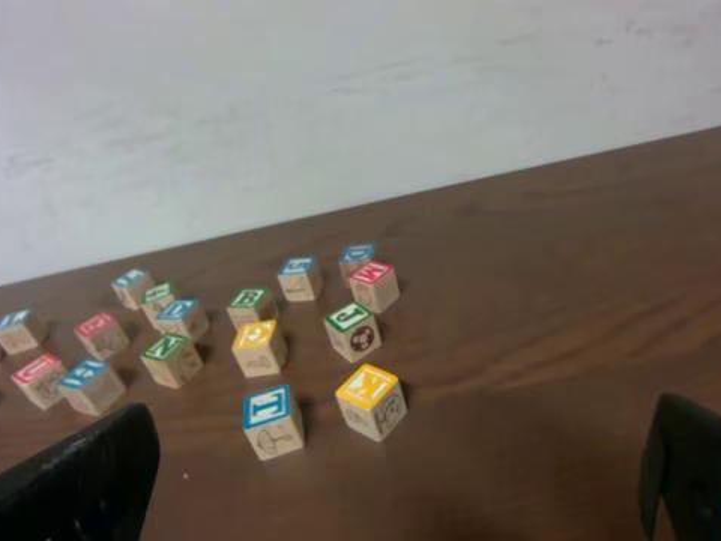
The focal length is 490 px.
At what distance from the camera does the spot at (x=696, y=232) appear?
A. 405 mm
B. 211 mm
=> A
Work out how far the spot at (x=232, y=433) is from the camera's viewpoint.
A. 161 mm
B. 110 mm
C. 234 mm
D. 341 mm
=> D
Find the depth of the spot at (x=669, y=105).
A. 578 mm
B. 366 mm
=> A
